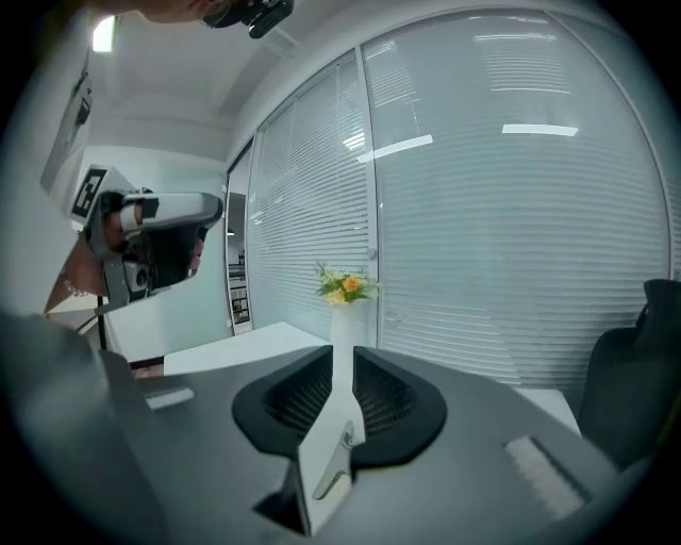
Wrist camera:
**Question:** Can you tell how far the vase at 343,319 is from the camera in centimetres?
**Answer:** 45.0cm

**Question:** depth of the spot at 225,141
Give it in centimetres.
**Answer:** 158.9cm

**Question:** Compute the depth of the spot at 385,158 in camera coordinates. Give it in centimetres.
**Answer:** 47.7cm

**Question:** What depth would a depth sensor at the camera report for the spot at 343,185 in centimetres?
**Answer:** 59.7cm

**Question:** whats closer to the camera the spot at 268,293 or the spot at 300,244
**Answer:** the spot at 300,244

